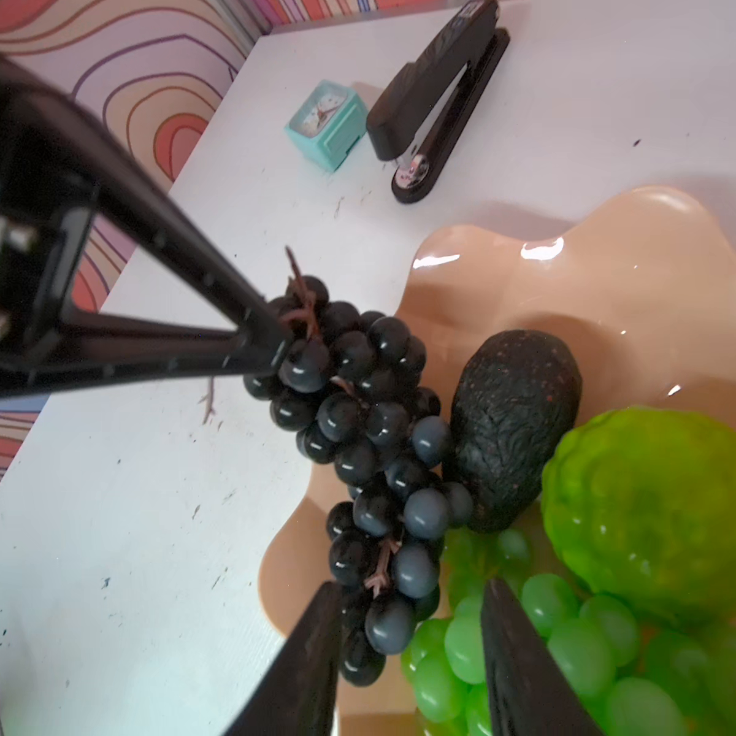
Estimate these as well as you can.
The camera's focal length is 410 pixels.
[request] Suppose the wrist-camera picture is spun 180 degrees. Of the bumpy lime-green ball near (657, 486) or the small teal clock near (325, 129), which ends up closer to the image's bottom?
[1] the small teal clock
[2] the bumpy lime-green ball
[reply] 1
[request] In a mirror-image copy of the picture, is the black stapler near (468, 44) farther right than the small teal clock near (325, 129)?
[1] no
[2] yes
[reply] 1
[request] For a time-of-flight sensor at the lens, would the dark avocado near (517, 394) or the black stapler near (468, 44) return its echo earlier? Select the black stapler near (468, 44) or the dark avocado near (517, 394).
[1] the black stapler
[2] the dark avocado
[reply] 2
[request] For the dark avocado near (517, 394) and the black stapler near (468, 44) to be equally far from the camera by moving only the black stapler near (468, 44), should the black stapler near (468, 44) go away from the camera or toward the camera?
[1] toward the camera
[2] away from the camera
[reply] 1
[request] Select false or true: in the wrist camera view, the gripper is to the left of the black stapler near (468, 44).
[1] false
[2] true
[reply] 2
[request] Which side of the small teal clock near (325, 129), right or left in the camera view, faces away from the dark avocado near (517, 394)?
[1] right
[2] left
[reply] 2
